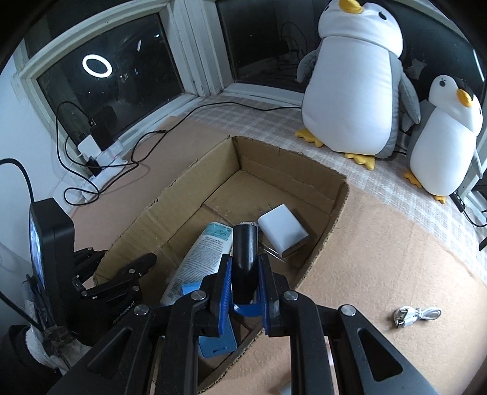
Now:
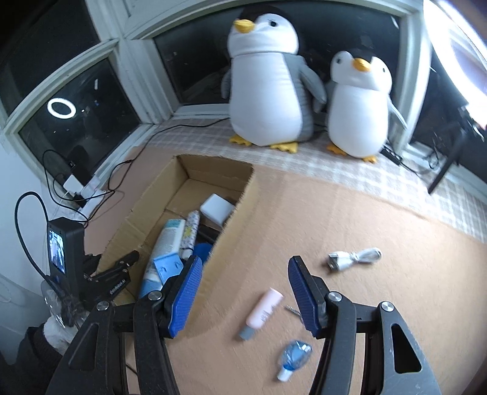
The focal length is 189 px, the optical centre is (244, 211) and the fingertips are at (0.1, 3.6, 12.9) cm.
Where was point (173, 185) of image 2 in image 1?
[220, 175]
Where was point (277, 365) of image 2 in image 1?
out of view
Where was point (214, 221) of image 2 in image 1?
[273, 241]
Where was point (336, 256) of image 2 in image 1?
[405, 311]
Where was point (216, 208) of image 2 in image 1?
[280, 225]
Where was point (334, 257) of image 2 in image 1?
[403, 311]
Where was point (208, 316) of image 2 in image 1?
[242, 362]
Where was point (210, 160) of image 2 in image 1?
[280, 153]
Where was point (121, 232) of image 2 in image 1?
[137, 227]
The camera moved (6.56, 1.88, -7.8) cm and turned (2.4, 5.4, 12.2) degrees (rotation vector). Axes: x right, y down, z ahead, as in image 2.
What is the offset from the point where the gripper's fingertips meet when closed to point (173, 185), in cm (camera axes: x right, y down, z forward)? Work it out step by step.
In image 1: (220, 175)
Lens distortion: too large to triangulate
Estimated depth ≈ 33.1 cm
Right of the camera ≈ -13.2 cm
Down from the camera ≈ -4.8 cm
From the fingertips = (right, down, depth) - fingertips = (-13.2, -4.8, 33.1) - (0.1, 3.6, 12.9) = (-13.3, -8.4, 20.2) cm
Would closing now pinch that exact spot? no
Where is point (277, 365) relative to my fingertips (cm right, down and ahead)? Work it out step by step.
In image 1: out of view, so can't triangulate
Estimated depth ≈ 16.7 cm
Right of the camera ≈ 4.0 cm
Down from the camera ≈ 18.6 cm
From the fingertips = (right, down, depth) - fingertips = (4.0, 18.6, 16.7) - (0.1, 3.6, 12.9) = (3.9, 15.0, 3.8) cm
Would closing now pinch that exact spot? no
